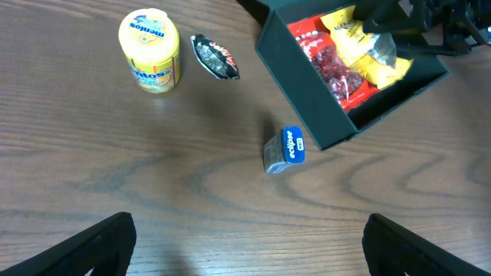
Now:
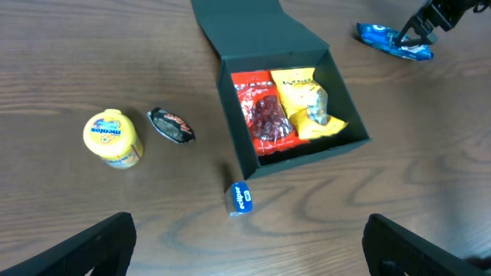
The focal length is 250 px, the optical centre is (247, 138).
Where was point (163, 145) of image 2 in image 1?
[201, 77]
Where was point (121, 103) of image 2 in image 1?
hidden
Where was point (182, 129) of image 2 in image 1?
[227, 62]
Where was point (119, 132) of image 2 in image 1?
[162, 34]
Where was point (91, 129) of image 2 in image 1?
[130, 23]
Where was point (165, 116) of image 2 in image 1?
[210, 43]
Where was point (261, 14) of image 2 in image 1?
out of view
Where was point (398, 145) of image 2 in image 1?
[464, 136]
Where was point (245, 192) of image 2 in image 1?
[298, 139]
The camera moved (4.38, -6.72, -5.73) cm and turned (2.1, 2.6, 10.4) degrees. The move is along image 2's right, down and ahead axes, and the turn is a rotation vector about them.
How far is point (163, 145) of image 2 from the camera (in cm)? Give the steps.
Same point in image 1: (201, 77)
Lens distortion: small
With the camera's turn undone = (201, 77) rotated by (-2.1, -2.6, -10.4) degrees = (180, 96)
Disparity in y = 96 - 145 = -49 px
Pixels from centre = 96 - 138 = -42 px
Depth = (focal length · move down - pixels from centre · move ahead) / disparity = (250 · (-6.72) - (-42) · (-5.73)) / (-49) = (-1680 - 240.66) / (-49) = -1920.66 / (-49) = 39.2 cm
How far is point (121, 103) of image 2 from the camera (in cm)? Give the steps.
Same point in image 1: hidden, so can't triangulate
Depth ≈ 40.4 cm
